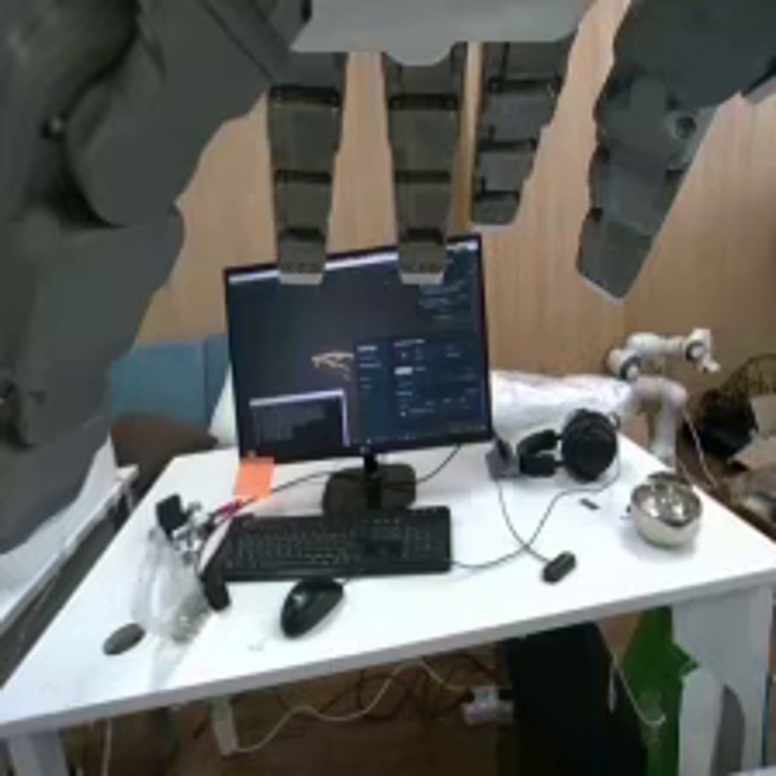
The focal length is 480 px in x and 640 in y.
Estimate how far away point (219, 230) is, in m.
2.528
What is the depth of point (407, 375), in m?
0.997
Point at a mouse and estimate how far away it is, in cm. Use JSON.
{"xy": [310, 601], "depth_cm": 72.2}
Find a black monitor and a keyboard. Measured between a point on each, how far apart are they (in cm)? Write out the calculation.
Black monitor: at (365, 362), depth ≈ 99.8 cm
Keyboard: at (393, 542), depth ≈ 85.8 cm
Offset across the image ≈ 25.7 cm
Depth offset = 99.8 - 85.8 = 14.0 cm
Total distance = √(offset across the image² + depth offset²) = √(25.7² + 14.0²) = 29.3 cm
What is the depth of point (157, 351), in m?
2.492
